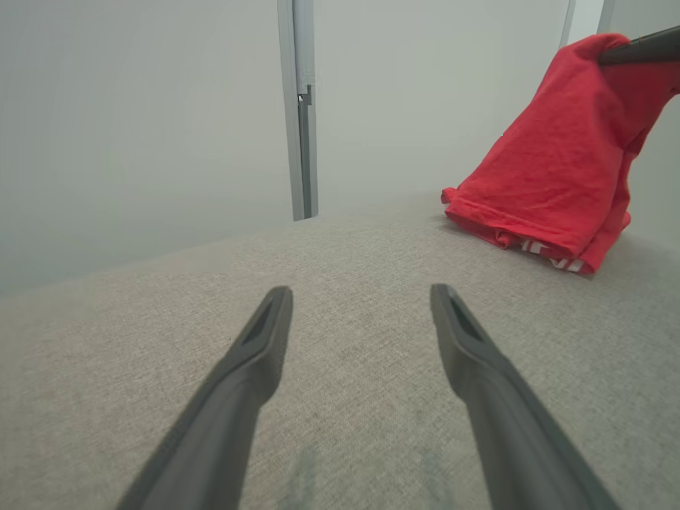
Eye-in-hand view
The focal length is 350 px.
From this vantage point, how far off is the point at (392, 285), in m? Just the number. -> 0.247
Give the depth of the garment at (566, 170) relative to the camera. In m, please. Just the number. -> 0.284
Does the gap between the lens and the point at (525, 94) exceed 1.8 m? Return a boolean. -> false
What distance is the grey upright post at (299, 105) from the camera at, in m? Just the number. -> 0.679
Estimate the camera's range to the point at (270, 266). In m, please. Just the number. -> 0.279
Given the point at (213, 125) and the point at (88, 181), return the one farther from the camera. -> point at (213, 125)
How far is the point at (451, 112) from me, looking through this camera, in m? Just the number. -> 0.912
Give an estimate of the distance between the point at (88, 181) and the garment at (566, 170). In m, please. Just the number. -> 0.589
